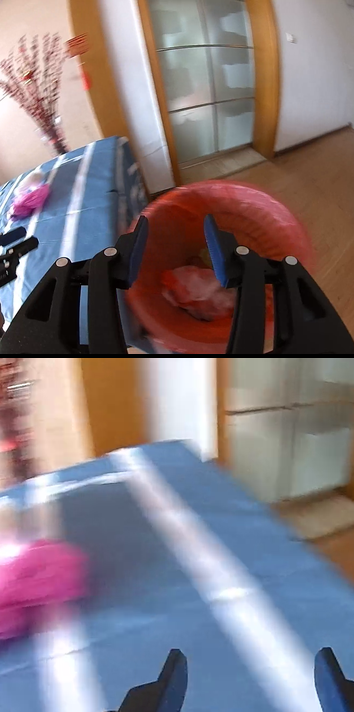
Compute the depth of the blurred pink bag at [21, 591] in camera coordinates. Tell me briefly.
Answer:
That's 0.219 metres.
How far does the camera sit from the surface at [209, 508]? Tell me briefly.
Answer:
0.337 metres from the camera.
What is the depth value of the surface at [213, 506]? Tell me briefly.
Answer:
Depth: 0.341 metres.
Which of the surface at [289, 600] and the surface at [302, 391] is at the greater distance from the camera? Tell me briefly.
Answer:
The surface at [302, 391] is farther.
